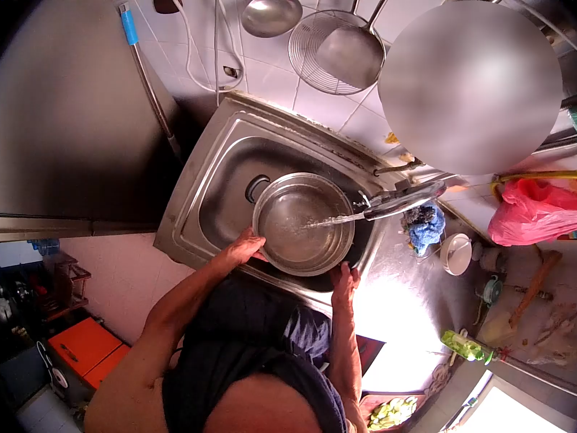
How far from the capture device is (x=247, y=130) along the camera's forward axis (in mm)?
633

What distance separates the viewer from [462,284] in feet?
2.279

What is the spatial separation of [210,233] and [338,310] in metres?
0.477

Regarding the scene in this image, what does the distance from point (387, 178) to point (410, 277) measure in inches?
13.80

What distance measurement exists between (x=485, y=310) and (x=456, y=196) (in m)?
0.596

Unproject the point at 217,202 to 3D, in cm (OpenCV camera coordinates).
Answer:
(-24.7, -5.1, 73.9)

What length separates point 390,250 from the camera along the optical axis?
0.664 meters

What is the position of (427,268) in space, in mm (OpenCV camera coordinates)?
(507, 187, 679)

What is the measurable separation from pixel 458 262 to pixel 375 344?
457mm

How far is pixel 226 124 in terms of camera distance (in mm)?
636

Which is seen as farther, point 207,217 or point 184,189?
point 207,217

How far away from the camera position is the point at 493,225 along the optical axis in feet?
1.351

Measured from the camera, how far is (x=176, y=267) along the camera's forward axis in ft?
4.342

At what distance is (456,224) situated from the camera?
69.6cm

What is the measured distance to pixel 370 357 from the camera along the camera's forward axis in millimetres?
699

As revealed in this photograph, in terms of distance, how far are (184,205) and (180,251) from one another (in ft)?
0.462

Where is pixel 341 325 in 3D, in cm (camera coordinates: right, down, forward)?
(12.8, 26.8, 48.7)

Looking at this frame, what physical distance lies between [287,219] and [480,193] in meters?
0.643

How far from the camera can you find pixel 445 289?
26.71 inches
